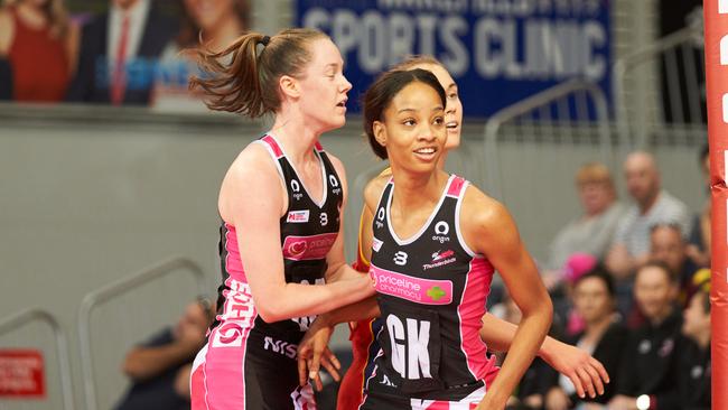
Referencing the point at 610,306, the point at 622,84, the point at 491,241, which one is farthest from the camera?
the point at 622,84

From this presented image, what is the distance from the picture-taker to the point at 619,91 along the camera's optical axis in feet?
67.8

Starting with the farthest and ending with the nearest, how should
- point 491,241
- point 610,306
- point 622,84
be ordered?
point 622,84 > point 610,306 > point 491,241

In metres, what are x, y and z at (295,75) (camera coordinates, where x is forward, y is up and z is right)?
(9.41, 0.44, -0.24)

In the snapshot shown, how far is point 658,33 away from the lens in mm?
24187

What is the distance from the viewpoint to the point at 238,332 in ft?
30.4

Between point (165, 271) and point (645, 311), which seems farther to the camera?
point (165, 271)

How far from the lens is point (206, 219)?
21937mm

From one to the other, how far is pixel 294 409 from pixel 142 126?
12.8 meters

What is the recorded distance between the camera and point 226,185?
918 centimetres

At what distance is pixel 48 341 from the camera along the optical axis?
2084 cm

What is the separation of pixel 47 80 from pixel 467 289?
13350mm

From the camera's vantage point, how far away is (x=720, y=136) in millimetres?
9203

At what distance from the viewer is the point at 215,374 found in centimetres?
916

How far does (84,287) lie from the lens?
2156cm

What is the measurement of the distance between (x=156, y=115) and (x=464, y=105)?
274 cm

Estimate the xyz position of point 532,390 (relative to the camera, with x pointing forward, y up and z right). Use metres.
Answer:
(17.14, -1.16, 1.06)

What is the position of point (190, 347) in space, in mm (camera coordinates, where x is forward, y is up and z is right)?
(19094, -996, -1207)

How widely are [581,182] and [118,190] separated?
407 cm

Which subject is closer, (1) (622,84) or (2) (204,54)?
(2) (204,54)

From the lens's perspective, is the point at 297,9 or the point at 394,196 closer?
the point at 394,196

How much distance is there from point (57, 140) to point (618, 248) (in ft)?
16.0

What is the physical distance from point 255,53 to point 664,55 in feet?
46.0
